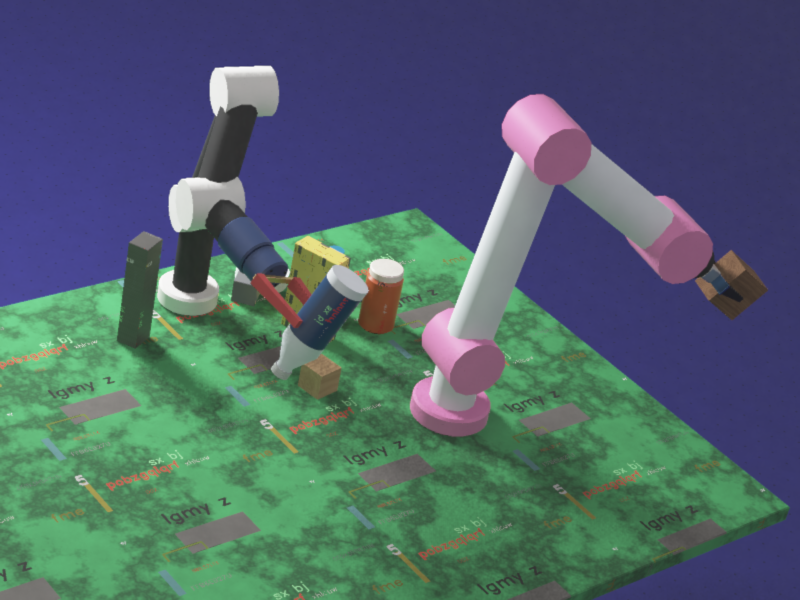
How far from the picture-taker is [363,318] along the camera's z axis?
358.9 centimetres

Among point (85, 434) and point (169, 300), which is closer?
point (85, 434)

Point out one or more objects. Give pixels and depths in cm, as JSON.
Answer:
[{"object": "jar", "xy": [381, 296], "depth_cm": 355.0}]

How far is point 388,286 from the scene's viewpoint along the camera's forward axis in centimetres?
354.0

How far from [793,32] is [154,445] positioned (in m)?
4.33

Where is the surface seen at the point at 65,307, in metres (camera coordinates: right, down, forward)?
(-0.579, 0.013, 3.496)

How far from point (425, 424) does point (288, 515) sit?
355mm

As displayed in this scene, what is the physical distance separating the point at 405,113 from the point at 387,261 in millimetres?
2431

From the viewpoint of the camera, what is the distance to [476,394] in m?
3.40

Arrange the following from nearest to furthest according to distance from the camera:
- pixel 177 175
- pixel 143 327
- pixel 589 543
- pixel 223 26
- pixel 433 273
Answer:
pixel 589 543
pixel 143 327
pixel 433 273
pixel 177 175
pixel 223 26

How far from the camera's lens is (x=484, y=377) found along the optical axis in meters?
3.34

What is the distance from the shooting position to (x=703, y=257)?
3295 mm

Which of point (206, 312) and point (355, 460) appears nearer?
point (355, 460)

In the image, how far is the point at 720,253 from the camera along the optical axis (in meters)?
5.58

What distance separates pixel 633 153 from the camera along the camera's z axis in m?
6.00

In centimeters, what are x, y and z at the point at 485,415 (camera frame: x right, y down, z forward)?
(14.4, 19.4, 339.1)

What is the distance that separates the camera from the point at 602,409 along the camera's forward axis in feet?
11.57

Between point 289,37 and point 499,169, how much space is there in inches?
35.62
